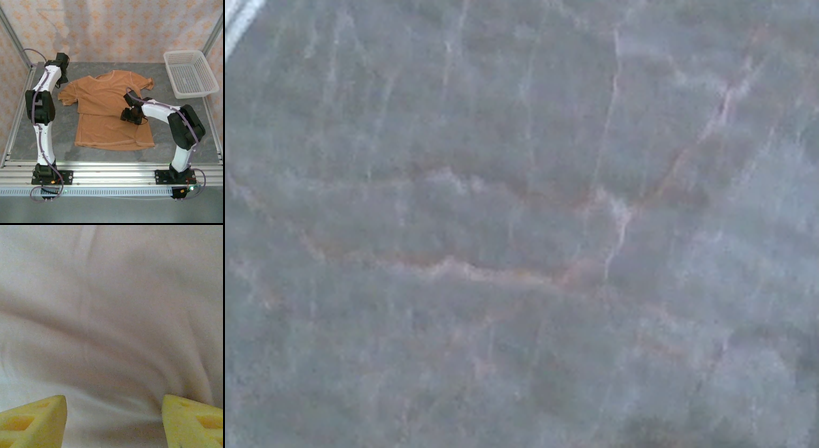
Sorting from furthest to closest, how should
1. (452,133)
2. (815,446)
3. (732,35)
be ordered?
(452,133) > (732,35) > (815,446)

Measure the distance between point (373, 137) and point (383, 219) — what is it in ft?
0.07

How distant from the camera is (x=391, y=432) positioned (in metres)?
0.21

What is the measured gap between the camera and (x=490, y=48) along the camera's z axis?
21.3 cm

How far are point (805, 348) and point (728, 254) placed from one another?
2.6 cm

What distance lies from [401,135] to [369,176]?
0.01 metres

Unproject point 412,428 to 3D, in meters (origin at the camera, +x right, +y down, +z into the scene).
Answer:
(-0.027, 0.050, 0.205)

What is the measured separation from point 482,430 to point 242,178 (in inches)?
3.89

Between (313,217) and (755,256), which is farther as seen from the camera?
(313,217)

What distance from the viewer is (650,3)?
199 millimetres

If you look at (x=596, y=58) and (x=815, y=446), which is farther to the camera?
(x=596, y=58)

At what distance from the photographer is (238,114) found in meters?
0.24

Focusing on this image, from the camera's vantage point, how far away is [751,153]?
18.4cm

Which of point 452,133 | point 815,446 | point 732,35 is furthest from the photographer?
point 452,133

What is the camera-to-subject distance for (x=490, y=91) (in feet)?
0.69

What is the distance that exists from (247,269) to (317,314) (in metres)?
0.03

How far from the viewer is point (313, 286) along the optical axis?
0.22 m

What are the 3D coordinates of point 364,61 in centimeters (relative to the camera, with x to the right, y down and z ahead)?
(-4.1, -4.3, 22.7)

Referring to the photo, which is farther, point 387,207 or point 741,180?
point 387,207

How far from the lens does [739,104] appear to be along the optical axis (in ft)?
0.61

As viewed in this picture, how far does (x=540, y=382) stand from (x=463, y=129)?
6.6 cm

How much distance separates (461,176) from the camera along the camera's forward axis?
211 mm

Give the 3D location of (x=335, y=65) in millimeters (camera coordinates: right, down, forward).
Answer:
(-50, -42, 231)
